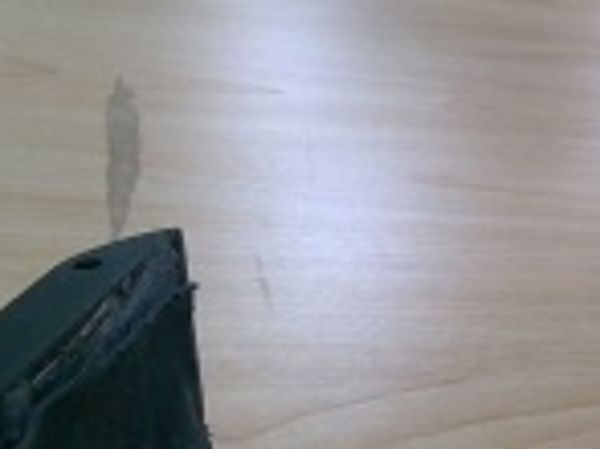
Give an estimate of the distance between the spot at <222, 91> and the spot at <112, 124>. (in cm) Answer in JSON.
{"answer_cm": 4.4}

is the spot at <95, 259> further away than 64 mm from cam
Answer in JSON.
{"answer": true}

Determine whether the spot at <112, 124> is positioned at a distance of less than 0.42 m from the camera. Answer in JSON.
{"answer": true}

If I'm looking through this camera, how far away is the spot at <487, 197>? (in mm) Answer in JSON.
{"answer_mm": 285}

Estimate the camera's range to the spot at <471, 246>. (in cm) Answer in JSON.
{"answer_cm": 26.0}

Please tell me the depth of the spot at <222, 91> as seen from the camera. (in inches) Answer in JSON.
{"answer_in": 12.5}

